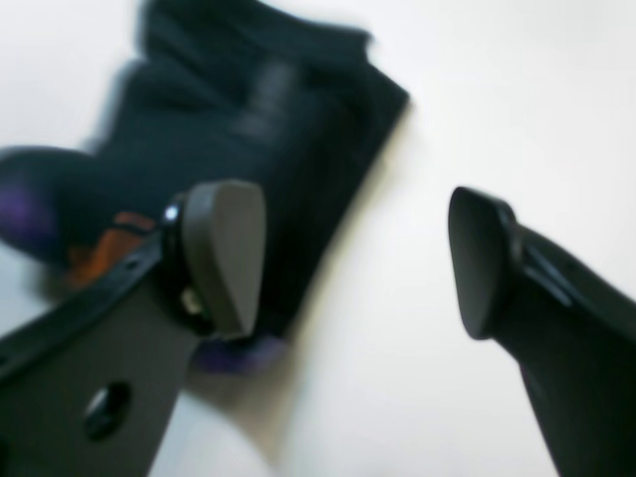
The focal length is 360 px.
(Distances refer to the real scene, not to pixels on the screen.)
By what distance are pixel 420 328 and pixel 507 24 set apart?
0.23 metres

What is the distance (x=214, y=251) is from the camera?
0.08 m

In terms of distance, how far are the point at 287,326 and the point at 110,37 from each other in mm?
278

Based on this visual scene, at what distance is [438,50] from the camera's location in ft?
0.85

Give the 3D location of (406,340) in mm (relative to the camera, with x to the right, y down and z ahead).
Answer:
(49, 56, 195)

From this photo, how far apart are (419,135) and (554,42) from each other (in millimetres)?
127

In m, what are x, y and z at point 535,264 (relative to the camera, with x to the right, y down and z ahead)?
(0.044, 0.005, 0.070)

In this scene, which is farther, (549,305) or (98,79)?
(98,79)

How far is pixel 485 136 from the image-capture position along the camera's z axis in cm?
22.8

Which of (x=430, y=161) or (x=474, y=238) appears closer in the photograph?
(x=474, y=238)

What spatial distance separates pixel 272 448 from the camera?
0.19 meters

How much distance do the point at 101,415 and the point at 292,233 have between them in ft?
0.49

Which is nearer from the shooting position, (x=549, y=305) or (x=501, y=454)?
(x=549, y=305)

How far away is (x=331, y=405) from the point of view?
192 millimetres

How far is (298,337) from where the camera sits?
0.21m

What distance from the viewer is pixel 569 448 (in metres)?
0.06

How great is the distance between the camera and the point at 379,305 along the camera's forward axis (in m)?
0.20
